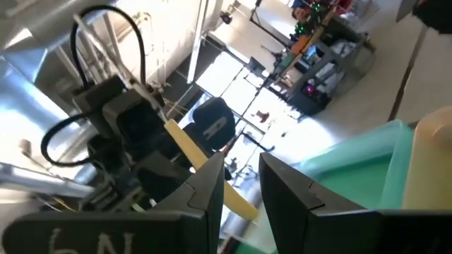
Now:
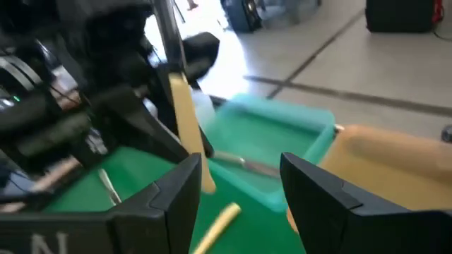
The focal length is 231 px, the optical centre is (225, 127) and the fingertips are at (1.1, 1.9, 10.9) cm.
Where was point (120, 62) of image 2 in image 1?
[149, 140]
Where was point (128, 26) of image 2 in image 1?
[150, 118]
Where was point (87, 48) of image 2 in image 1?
[129, 142]
